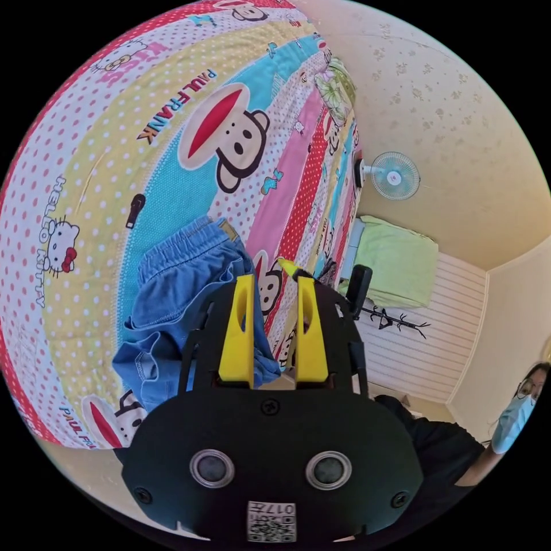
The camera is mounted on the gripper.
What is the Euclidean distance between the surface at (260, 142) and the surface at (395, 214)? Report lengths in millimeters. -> They're about 1894 millimeters apart.
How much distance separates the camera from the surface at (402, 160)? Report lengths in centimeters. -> 64 centimeters or so.
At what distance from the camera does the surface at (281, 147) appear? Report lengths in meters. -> It's 0.29 meters away.
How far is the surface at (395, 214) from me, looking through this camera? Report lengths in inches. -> 58 inches or so.
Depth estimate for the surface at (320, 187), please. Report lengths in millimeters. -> Somewhere near 496 millimeters.
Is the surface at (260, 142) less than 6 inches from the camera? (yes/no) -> No
